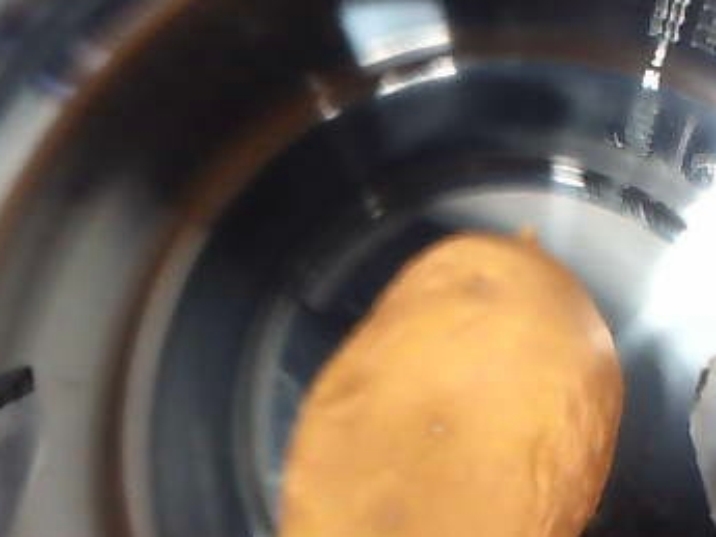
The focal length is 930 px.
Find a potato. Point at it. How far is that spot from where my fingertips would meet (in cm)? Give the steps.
Where the fingertips would meet: pixel (370, 393), depth ≈ 13.4 cm
Potato: pixel (449, 455), depth ≈ 16.9 cm
Forward = object depth - fingertip depth = 16.9 - 13.4 = 3.5 cm
Right of the fingertips ≈ 1.4 cm
Down from the fingertips ≈ 1.8 cm
Straight-line distance = √(forward² + right² + down²) = √(3.5² + 1.4² + 1.8²) = 4.2 cm
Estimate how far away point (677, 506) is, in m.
0.217
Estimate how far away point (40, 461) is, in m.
0.196
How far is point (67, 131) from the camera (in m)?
0.196
